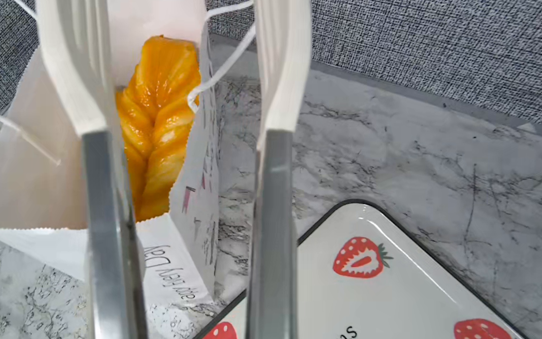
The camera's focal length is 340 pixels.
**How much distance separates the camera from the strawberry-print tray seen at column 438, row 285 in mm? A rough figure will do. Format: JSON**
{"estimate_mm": 432}

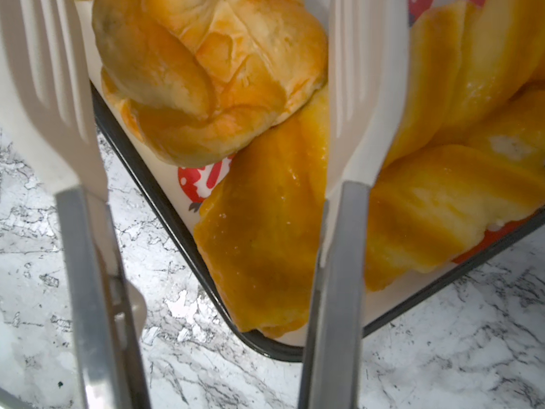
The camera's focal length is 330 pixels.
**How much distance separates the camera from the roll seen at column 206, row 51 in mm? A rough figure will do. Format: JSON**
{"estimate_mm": 121}

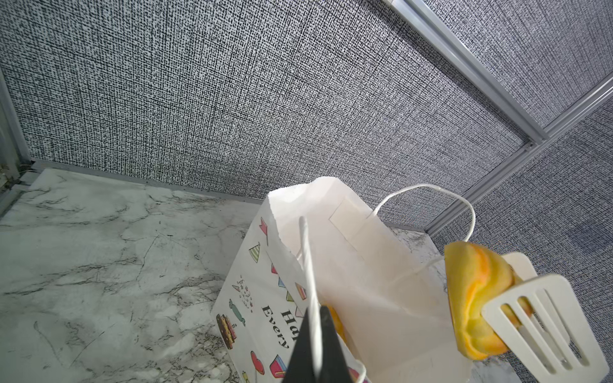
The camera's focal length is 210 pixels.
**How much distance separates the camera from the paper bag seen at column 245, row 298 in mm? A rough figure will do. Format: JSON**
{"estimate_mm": 253}

